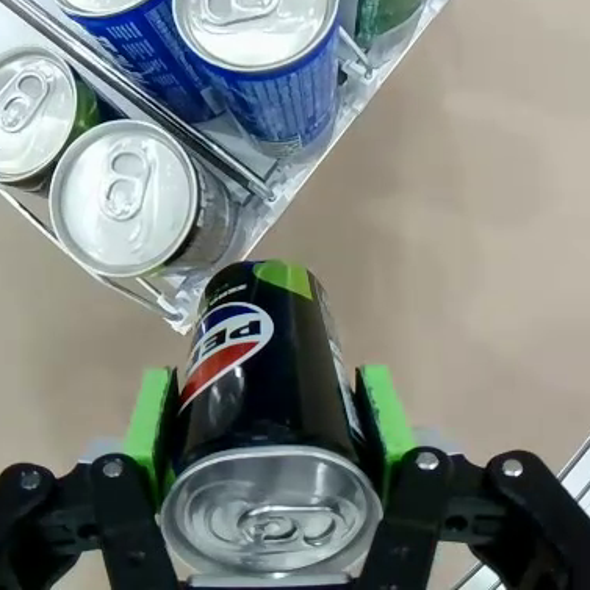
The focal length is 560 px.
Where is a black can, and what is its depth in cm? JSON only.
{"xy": [273, 495], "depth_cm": 10.5}
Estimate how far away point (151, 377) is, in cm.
14.1
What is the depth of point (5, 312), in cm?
31.6
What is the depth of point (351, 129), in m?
0.303
